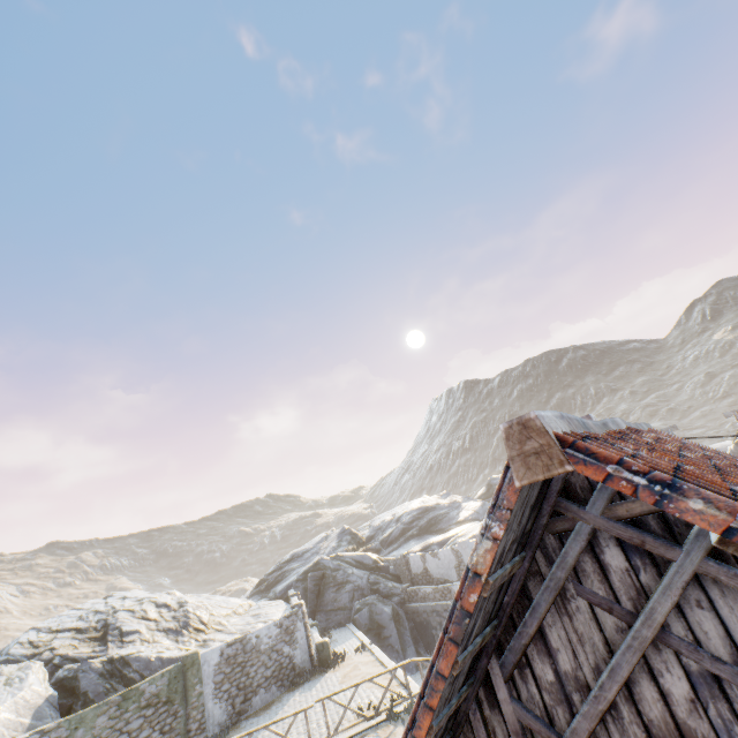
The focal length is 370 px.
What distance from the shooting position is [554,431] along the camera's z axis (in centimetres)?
188

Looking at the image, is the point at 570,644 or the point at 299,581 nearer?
the point at 570,644

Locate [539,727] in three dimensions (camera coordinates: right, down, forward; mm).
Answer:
(1046, 2202, 2270)

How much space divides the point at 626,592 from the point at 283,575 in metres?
40.3

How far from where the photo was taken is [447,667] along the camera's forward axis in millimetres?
2047

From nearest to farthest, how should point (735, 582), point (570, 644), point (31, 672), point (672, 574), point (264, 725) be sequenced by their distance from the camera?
point (735, 582) < point (672, 574) < point (570, 644) < point (264, 725) < point (31, 672)

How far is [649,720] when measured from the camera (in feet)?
6.47

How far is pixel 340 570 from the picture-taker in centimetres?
2959

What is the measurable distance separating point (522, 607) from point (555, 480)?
2.88 ft

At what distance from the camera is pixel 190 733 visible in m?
14.4

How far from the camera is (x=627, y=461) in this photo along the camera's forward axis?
1662mm

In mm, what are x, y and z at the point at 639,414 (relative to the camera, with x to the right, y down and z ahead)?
(57892, 9752, 79000)

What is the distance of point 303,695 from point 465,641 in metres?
19.6

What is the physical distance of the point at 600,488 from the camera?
86.9 inches

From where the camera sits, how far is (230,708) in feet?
51.7

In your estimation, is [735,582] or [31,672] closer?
[735,582]

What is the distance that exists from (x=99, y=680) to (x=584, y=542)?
22.0m

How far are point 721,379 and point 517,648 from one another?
99.5m

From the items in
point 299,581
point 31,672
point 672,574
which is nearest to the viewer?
point 672,574

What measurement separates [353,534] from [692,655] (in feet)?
133

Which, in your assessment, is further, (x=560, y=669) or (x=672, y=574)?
(x=560, y=669)

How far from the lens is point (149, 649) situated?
17.7 meters

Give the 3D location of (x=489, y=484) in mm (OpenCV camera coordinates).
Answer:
(15389, 14800, 47125)
